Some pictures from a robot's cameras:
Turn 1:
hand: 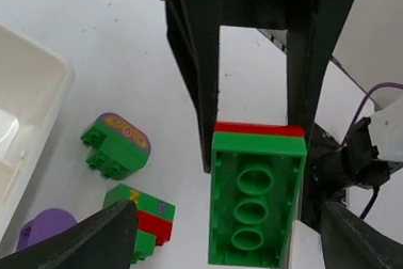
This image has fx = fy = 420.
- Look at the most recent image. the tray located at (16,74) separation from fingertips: 27.7 centimetres
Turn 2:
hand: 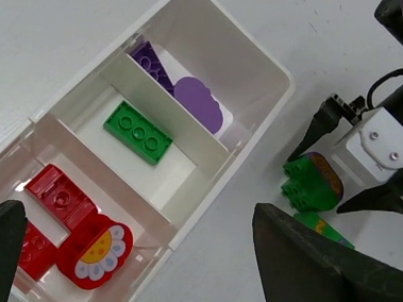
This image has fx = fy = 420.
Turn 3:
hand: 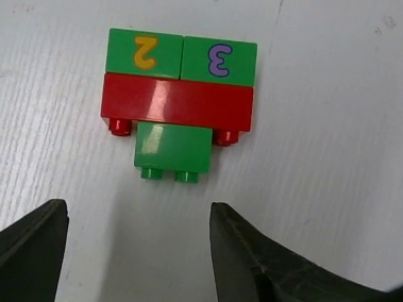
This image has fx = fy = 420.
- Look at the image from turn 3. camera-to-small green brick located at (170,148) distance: 17.7 centimetres
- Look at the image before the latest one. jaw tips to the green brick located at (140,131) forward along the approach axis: 20.3 centimetres
